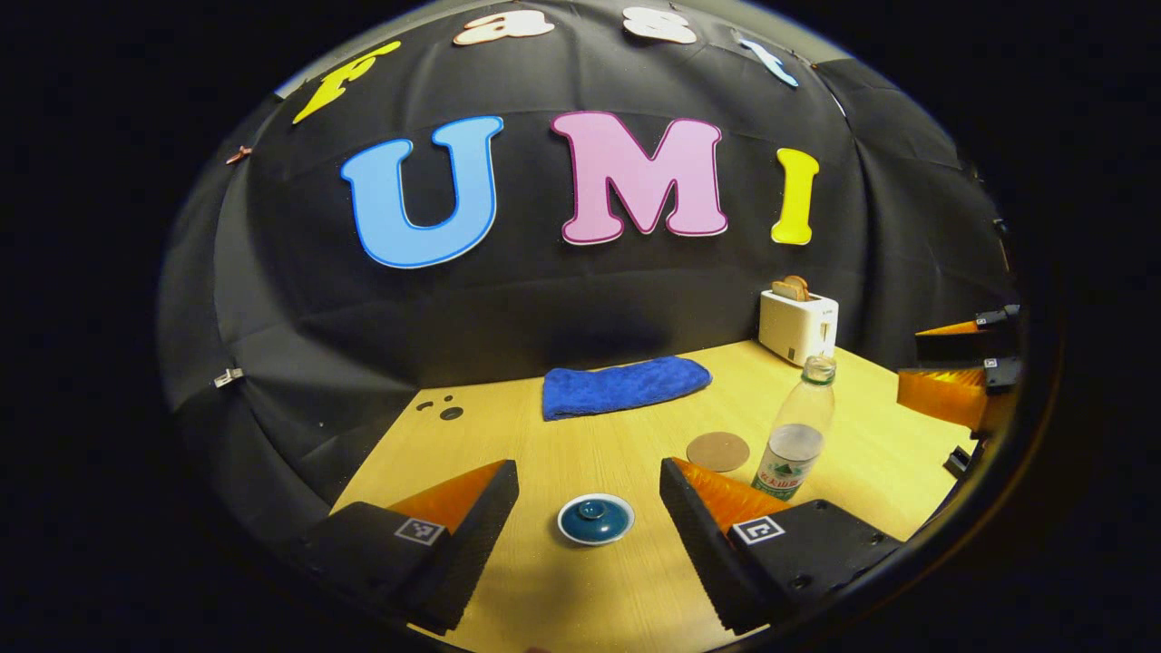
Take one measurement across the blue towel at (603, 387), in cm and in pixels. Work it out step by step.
True size ≈ 33.1 cm
Edge pixels: (543, 396), (708, 372)
Apparent size = √((708 − 543)² + (396 − 372)²) = 167 px
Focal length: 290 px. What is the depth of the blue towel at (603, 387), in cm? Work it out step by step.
Depth = focal length × true size / apparent size = 290 × 33.1 / 167 = 57.5 cm
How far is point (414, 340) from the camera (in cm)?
56.3
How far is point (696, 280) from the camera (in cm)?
58.6
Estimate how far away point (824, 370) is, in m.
0.181
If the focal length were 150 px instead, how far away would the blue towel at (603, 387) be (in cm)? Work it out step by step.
Depth = focal length × true size / apparent size = 150 × 33.1 / 167 = 29.7 cm
